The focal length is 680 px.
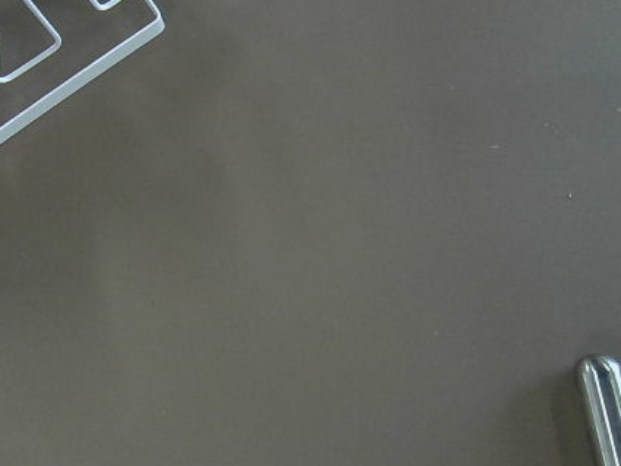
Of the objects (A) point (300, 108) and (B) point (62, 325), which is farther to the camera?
(A) point (300, 108)

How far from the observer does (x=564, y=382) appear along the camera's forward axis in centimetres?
38.0

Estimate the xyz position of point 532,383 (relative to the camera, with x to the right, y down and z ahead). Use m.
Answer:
(0.119, 0.081, 0.380)

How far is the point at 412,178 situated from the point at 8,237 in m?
0.24

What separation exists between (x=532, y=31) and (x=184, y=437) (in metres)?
0.31

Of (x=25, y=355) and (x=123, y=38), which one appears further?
(x=123, y=38)

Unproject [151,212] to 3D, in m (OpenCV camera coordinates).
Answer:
(-0.092, -0.012, 0.386)

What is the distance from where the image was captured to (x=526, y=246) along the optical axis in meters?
0.39

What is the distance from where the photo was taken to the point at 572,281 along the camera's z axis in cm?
38.9

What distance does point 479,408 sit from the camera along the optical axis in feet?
1.24

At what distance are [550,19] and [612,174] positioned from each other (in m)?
0.10

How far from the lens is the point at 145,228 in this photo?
0.39 metres

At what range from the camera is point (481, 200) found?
39.4cm

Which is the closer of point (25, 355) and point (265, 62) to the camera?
point (25, 355)

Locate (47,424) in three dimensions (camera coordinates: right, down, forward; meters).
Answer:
(-0.145, 0.106, 0.366)

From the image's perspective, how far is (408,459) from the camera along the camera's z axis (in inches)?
14.60

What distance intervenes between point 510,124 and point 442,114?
0.04 meters

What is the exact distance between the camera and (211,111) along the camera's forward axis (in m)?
0.40

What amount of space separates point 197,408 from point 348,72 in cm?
21.1

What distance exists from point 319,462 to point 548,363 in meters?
0.14

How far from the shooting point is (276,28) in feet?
1.33
